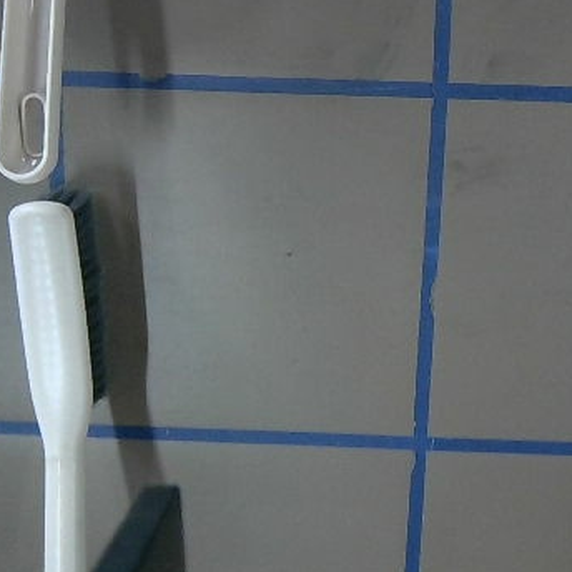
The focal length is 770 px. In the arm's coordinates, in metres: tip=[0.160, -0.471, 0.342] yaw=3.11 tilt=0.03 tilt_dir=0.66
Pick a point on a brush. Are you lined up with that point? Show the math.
Brush: at (50, 231)
Going straight down, the gripper lands at: (388, 249)
Offset right in the image ≈ -0.199 m
Offset up in the image ≈ 0.021 m
Image right, in the arm's axes = (cos(yaw), sin(yaw)) = (cos(3.11), sin(3.11)) = (-1.000, 0.032)
Image up, in the arm's axes = (-sin(yaw), cos(yaw)) = (-0.032, -1.000)
Move = offset right · image right + offset up · image up = -0.199 · (-1.000, 0.032) + 0.021 · (-0.032, -1.000) = (0.198, -0.027) m
New position = tip + move = (0.160, -0.471) + (0.198, -0.027) = (0.358, -0.498) m
Distance to move = √(0.198² + (-0.027)²) = 0.200 m
Lined up (within 0.02 m)? 0.200 ≥ 0.02, so no
